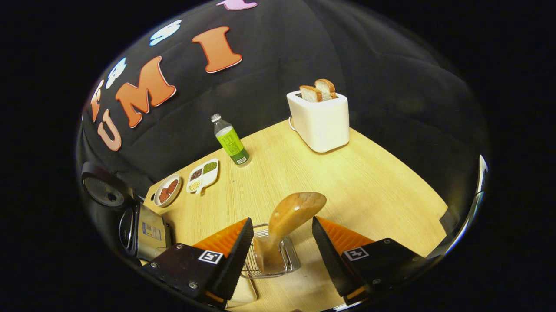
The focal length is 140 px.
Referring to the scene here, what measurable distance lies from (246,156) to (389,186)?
0.417 metres

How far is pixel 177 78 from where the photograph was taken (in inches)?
14.59

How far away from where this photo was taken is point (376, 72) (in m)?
0.372

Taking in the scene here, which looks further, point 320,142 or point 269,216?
point 320,142

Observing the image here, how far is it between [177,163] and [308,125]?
71.3 cm

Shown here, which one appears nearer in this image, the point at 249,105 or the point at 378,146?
the point at 378,146

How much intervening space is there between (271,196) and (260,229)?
9.5 centimetres

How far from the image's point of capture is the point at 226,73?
1.452ft

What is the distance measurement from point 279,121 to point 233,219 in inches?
20.74

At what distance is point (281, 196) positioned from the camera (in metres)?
0.315

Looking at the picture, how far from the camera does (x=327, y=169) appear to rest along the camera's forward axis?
0.330 m

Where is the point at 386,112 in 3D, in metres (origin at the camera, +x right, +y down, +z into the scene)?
(0.500, -0.244, 0.468)

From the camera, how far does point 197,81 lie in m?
0.422

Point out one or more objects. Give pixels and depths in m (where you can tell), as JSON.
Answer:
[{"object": "wooden spoon", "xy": [292, 213]}, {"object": "small plate", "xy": [166, 190], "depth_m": 0.491}, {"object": "cooker", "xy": [145, 229]}, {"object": "pale container", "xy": [244, 293]}, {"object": "green bottle", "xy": [230, 141], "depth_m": 0.386}, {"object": "white toaster", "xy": [321, 121], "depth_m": 0.303}]

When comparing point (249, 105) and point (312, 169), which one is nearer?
point (312, 169)

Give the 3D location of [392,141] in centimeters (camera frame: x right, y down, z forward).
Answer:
(56.5, -9.8, 52.4)

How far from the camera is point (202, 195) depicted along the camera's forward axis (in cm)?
40.7

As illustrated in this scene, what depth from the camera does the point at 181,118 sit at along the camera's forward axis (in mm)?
498
